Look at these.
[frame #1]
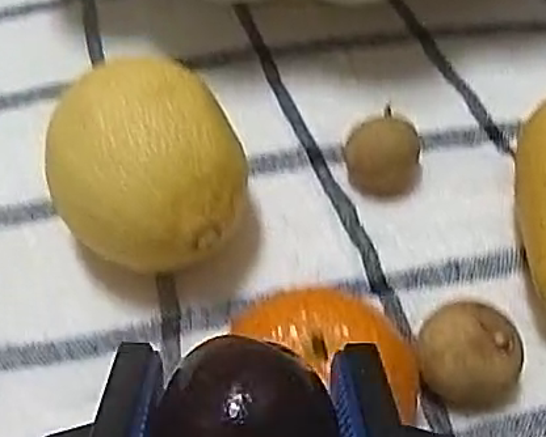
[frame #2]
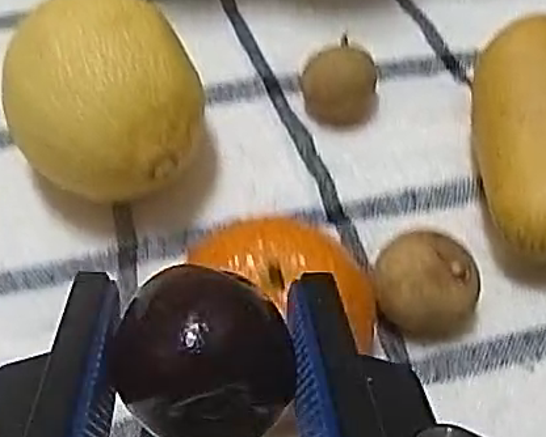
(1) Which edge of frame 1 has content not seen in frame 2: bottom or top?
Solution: Top.
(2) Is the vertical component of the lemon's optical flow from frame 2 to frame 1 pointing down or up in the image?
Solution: Down.
